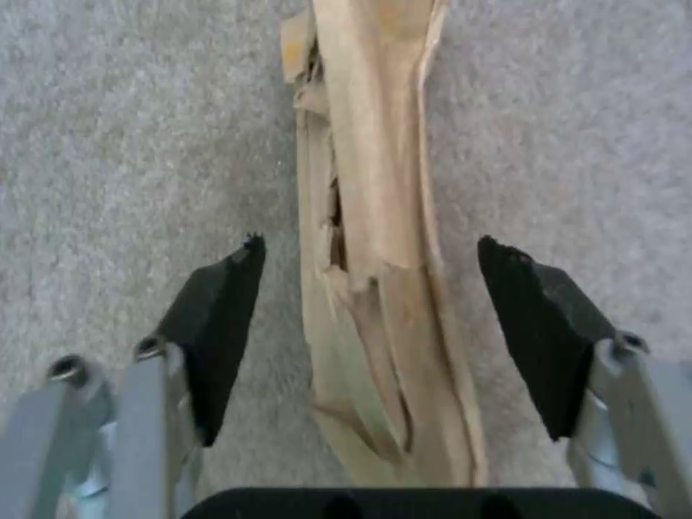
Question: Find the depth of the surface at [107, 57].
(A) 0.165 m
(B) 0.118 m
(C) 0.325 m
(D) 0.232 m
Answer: (A) 0.165 m

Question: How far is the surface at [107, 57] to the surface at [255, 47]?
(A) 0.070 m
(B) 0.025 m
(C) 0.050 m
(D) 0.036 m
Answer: (A) 0.070 m

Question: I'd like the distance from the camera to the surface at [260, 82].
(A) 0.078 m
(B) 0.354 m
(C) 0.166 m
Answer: (C) 0.166 m

